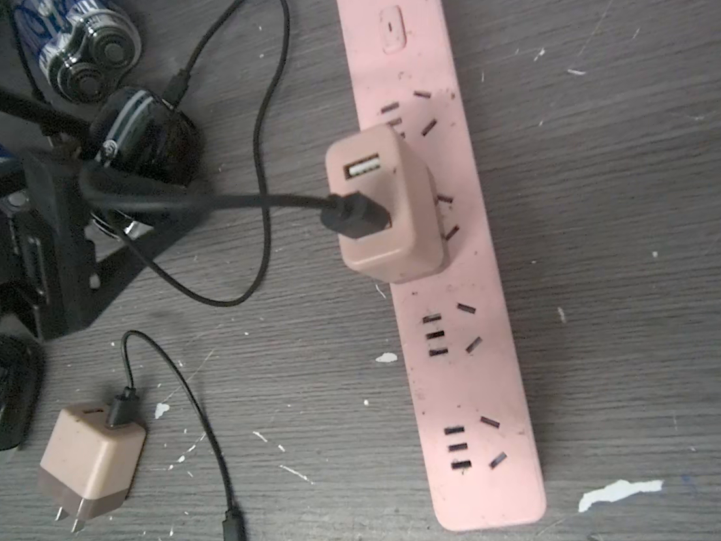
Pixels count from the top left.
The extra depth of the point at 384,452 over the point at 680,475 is 51mm.
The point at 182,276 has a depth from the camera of 264mm.
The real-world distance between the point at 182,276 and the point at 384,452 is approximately 148mm.
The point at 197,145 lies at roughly 264mm from the camera.
